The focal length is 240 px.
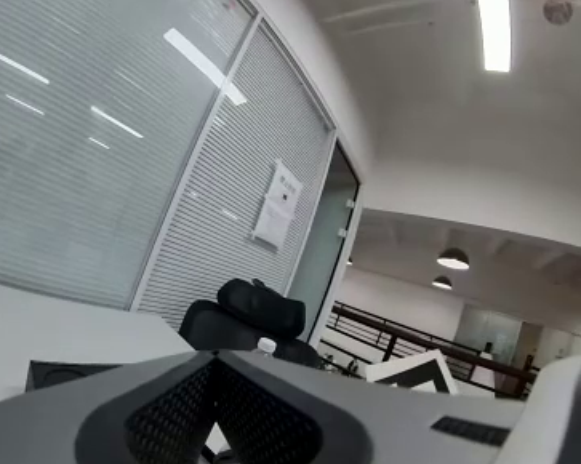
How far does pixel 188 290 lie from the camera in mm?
1036

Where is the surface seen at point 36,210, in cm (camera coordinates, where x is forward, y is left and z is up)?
(47.2, 76.6, 7.0)

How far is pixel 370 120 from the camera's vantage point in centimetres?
270.4

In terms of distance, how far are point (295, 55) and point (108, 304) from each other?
175.5cm

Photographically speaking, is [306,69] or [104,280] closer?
[104,280]

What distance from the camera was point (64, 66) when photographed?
0.46 meters

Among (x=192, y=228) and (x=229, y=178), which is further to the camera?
(x=229, y=178)

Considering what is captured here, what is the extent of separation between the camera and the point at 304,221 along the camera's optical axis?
5.993ft

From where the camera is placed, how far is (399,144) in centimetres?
287.9

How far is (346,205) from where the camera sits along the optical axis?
106.73 inches

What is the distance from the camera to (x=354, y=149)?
7.789ft

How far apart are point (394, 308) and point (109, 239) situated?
531.3cm

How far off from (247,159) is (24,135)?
99.5 centimetres

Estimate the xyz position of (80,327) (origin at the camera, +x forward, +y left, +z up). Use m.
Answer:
(0.478, 0.564, -0.281)

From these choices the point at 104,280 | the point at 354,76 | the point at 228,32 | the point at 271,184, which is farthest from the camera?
the point at 354,76

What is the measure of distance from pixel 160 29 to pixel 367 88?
8.050 feet

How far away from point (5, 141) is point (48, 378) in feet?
2.32

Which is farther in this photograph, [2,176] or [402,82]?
[402,82]

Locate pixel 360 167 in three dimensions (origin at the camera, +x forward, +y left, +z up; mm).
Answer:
(2565, -748, 664)

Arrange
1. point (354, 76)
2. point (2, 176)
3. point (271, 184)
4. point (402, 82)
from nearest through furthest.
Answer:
point (2, 176), point (271, 184), point (354, 76), point (402, 82)

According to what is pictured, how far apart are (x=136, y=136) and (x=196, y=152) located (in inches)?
10.38

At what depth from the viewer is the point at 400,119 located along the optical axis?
2.99 metres

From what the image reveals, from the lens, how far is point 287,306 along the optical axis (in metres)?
0.94
